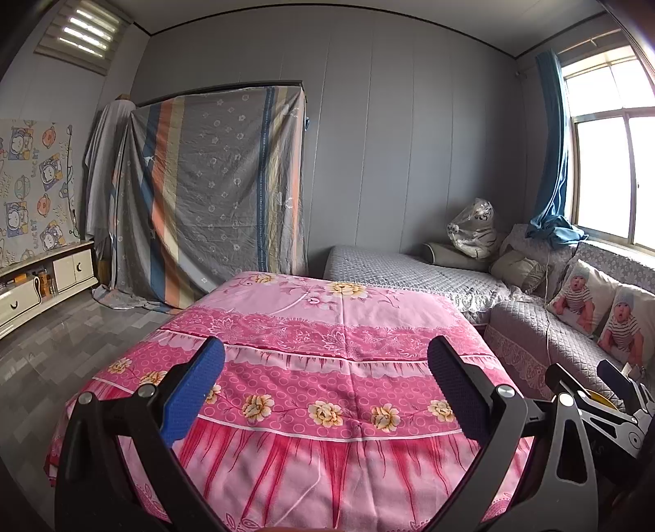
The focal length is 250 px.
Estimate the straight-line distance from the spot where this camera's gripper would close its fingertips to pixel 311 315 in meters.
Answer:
0.450

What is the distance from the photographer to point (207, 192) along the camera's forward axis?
1488mm

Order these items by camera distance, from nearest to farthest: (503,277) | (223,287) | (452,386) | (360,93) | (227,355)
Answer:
(452,386), (227,355), (223,287), (503,277), (360,93)

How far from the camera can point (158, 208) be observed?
1497 mm

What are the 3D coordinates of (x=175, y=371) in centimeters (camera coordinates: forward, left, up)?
(7.9, 6.0, -4.1)

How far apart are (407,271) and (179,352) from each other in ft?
4.674

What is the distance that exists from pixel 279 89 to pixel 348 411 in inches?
67.58

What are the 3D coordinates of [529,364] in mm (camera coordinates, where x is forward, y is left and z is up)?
(759, -865, -420)

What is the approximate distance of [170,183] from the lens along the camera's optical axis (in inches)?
57.55

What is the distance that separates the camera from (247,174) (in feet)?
4.799

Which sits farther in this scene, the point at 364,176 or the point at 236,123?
the point at 364,176

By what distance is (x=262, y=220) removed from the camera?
1535mm

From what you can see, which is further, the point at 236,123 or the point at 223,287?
the point at 236,123

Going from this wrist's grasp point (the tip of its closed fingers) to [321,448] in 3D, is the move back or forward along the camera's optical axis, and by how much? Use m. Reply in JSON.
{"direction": "forward", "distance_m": 0.099}

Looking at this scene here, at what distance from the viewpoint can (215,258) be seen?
1.581 m

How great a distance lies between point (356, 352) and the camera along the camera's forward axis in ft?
1.472

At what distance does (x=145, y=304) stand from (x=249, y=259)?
95.3 cm

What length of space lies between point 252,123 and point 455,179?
1.717 m

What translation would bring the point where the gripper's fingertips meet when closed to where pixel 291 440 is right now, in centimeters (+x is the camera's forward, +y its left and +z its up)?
(10.7, 4.2, -16.6)

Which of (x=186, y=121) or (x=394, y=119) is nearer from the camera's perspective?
(x=186, y=121)

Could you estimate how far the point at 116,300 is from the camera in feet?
4.903

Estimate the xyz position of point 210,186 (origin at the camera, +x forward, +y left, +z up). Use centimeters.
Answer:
(147.9, 77.8, 52.5)

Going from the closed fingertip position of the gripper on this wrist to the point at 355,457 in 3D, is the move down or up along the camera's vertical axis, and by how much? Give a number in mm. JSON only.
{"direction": "down", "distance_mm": 178}

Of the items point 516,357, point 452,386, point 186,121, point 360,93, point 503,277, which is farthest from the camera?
point 360,93

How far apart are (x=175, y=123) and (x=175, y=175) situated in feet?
1.317

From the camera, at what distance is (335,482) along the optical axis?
0.184 m

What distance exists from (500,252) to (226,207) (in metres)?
2.175
